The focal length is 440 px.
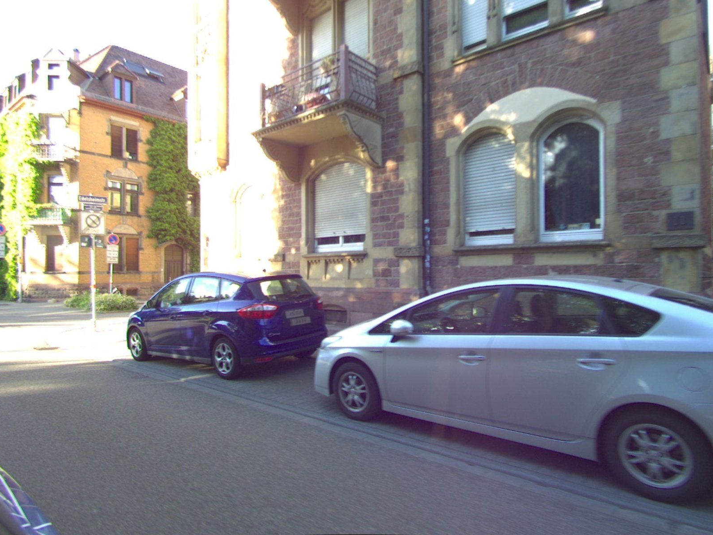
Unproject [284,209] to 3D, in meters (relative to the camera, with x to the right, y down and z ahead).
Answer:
(-1.77, -1.37, 10.90)

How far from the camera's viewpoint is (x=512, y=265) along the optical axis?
7462 mm

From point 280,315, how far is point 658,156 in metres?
5.75

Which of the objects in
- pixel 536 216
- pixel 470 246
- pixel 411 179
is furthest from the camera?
pixel 411 179

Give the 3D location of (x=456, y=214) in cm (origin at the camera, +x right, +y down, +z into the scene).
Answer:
(185, -95, 814)

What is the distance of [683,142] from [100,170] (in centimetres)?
2864

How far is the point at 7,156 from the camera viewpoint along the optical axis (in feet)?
90.2

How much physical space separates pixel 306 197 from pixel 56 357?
6.02 m

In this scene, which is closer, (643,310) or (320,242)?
(643,310)

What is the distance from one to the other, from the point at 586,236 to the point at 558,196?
866 millimetres

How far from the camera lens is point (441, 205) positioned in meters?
8.35

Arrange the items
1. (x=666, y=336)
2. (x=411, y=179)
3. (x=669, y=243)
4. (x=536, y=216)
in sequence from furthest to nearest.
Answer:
(x=411, y=179)
(x=536, y=216)
(x=669, y=243)
(x=666, y=336)

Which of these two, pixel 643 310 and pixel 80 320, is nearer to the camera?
pixel 643 310

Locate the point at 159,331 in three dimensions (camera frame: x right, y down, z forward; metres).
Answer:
(-3.35, 1.07, 7.62)

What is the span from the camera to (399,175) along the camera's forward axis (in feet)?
28.5

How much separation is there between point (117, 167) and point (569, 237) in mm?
27492

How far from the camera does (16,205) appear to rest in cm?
2657

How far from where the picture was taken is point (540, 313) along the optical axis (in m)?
4.29

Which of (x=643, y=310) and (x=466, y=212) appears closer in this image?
(x=643, y=310)

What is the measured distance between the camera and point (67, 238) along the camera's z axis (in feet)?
83.4

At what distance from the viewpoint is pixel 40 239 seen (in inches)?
1001

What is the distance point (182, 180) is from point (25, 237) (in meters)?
9.39

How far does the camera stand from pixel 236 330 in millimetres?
6444
